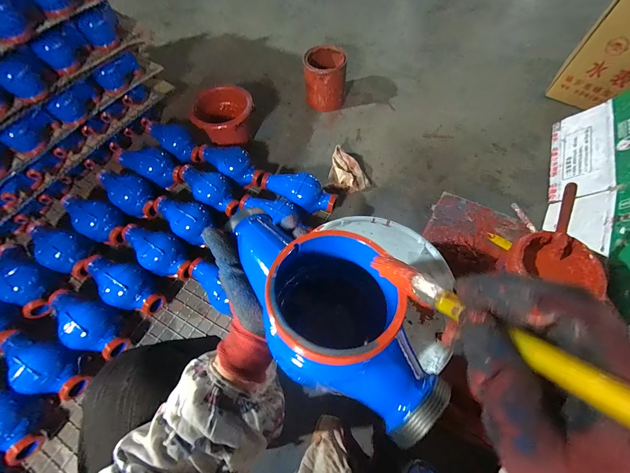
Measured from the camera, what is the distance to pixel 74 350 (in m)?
0.64

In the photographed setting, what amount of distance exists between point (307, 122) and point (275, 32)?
27.80 inches

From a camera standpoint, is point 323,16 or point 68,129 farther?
point 323,16

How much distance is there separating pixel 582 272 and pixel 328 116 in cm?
94.6

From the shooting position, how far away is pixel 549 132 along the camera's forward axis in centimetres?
97.9

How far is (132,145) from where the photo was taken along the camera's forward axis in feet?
3.85

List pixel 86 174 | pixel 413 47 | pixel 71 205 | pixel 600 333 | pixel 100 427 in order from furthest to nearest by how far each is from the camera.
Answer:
pixel 413 47 → pixel 86 174 → pixel 71 205 → pixel 100 427 → pixel 600 333

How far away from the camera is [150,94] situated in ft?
3.73

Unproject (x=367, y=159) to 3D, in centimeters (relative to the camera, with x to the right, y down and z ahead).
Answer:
(19.3, -28.3, 99.7)

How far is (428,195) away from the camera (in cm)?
90.4

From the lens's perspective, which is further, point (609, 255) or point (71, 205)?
point (71, 205)

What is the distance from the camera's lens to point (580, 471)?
114mm

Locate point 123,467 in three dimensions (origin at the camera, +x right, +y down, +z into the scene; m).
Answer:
(-0.168, 0.203, 0.238)

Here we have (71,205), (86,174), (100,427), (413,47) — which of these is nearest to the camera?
(100,427)

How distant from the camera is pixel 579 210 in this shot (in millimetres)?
762

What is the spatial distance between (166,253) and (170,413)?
0.59 m

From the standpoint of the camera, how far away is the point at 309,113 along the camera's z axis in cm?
114.2

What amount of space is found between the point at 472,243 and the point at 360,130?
644mm

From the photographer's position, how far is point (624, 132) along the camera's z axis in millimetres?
768

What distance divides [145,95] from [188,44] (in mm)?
721

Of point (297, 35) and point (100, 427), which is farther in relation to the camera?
point (297, 35)

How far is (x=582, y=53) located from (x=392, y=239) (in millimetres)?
1070

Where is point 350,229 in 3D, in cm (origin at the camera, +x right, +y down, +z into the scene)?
(6.6, -1.3, 50.6)
